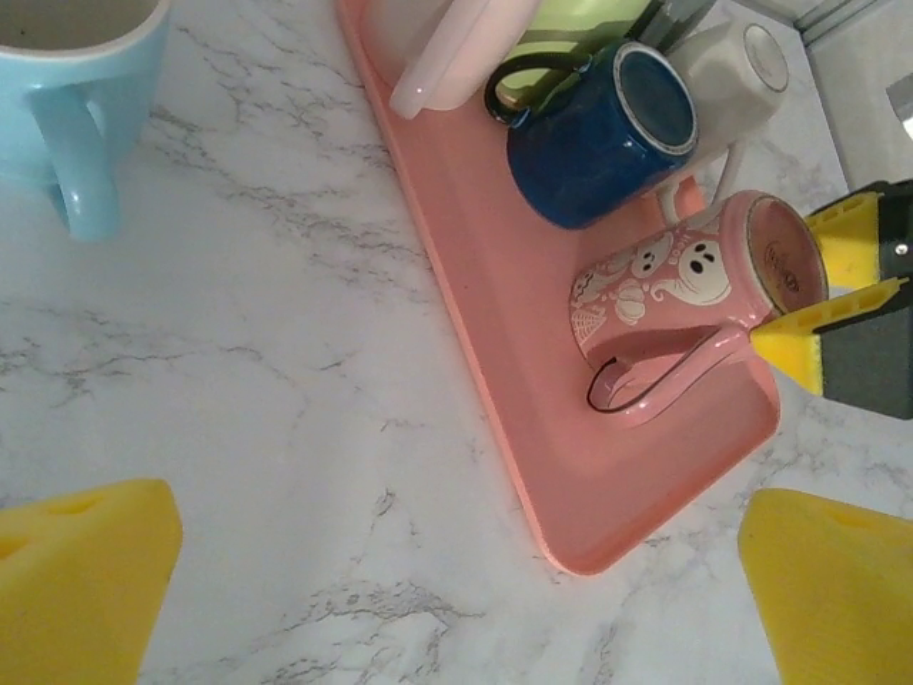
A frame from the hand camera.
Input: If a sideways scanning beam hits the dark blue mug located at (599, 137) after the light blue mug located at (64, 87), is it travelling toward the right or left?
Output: right
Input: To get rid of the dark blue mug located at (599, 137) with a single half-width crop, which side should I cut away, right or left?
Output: right
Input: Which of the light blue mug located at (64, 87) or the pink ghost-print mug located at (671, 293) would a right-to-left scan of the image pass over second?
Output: the light blue mug
